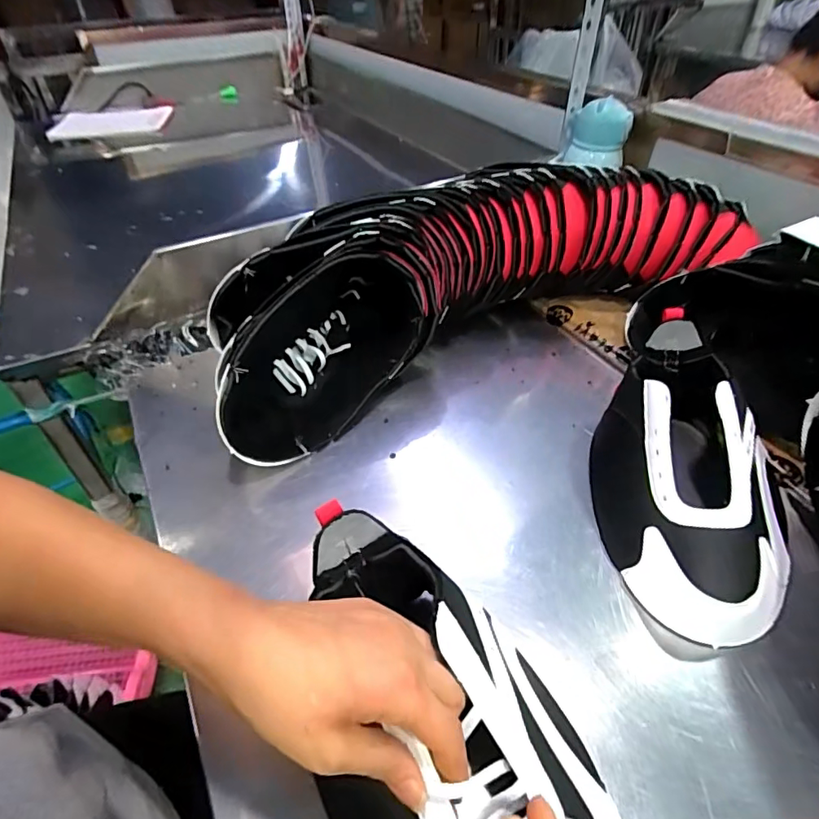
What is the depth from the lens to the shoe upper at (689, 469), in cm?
41.6
